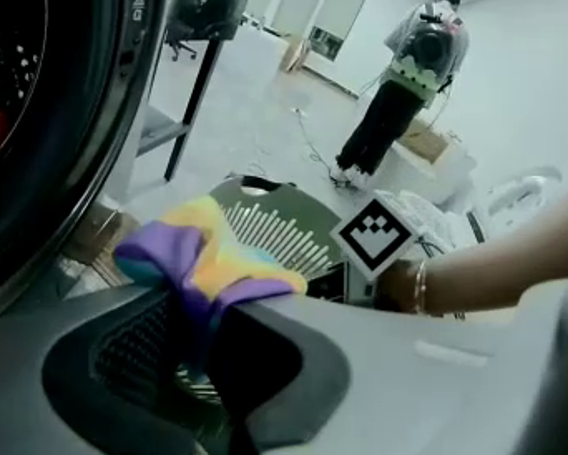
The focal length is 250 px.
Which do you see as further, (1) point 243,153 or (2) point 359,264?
(1) point 243,153

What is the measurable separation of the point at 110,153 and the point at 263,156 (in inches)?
59.64

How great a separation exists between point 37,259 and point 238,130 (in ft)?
5.757

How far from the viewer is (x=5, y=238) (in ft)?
0.517

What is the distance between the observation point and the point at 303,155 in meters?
2.044

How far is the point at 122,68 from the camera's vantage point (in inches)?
7.31

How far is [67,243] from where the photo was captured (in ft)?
0.847

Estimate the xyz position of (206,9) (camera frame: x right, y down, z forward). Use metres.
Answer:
(-0.148, -0.524, 0.441)

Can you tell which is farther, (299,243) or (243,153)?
(243,153)

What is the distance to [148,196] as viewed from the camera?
0.998m

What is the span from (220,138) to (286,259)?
128.9cm

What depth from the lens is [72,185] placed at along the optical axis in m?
0.219

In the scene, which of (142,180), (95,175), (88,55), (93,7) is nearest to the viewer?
(93,7)

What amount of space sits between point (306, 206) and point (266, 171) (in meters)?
1.177

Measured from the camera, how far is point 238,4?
545 mm

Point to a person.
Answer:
(404,93)

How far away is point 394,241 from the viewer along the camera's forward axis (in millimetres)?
266

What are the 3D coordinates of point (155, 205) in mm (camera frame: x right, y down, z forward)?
(-549, -79, 996)
